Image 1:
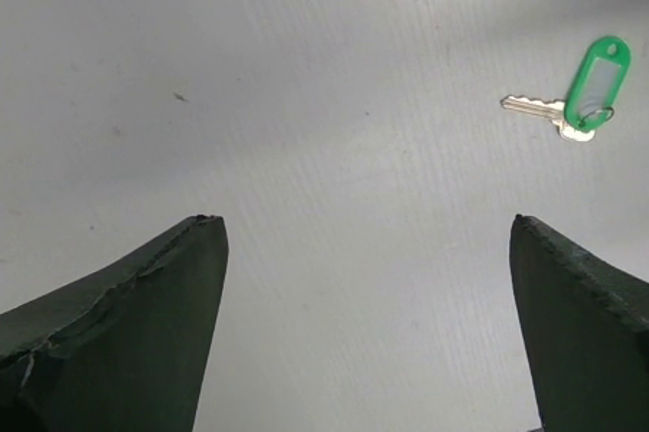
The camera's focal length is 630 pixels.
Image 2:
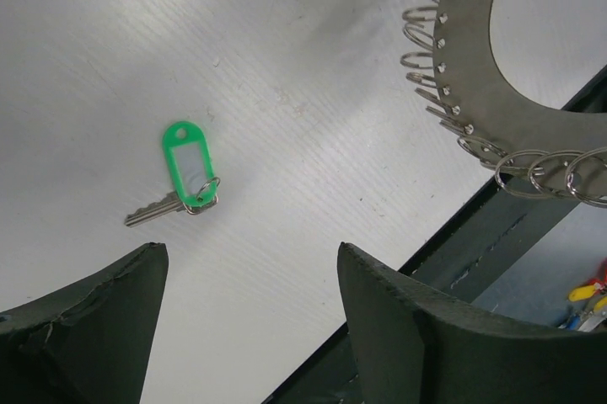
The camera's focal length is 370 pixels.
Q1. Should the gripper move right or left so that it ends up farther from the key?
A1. right

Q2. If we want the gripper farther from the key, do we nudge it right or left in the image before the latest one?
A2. left

